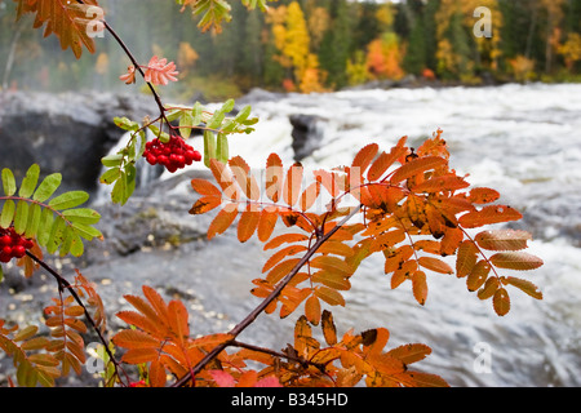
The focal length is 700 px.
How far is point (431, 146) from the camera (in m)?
0.632
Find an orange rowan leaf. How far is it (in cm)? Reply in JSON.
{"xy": [489, 216], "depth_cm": 54.1}
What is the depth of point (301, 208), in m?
0.572
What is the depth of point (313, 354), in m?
0.552
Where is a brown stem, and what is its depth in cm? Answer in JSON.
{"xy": [264, 302], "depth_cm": 53.2}
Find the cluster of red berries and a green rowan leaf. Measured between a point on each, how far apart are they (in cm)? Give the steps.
Cluster of red berries: at (171, 154), depth ≈ 72.2 cm
Green rowan leaf: at (69, 200), depth ≈ 66.2 cm
Gap in the image plane ≈ 9.9 cm
Depth gap = 72.2 − 66.2 = 6.0 cm
Total distance = √(gap in the image plane² + depth gap²) = √(9.9² + 6.0²) = 11.6 cm
